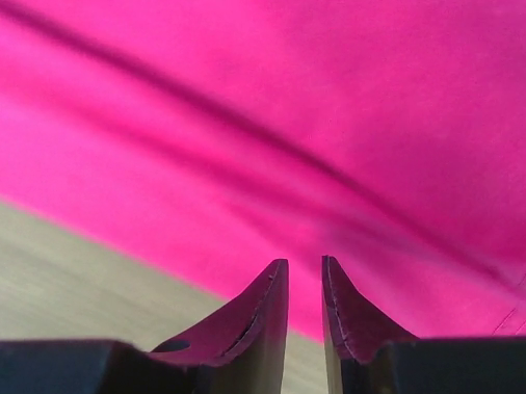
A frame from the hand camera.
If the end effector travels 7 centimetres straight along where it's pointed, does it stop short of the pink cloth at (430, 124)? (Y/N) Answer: N.
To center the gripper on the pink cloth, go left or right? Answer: Right.
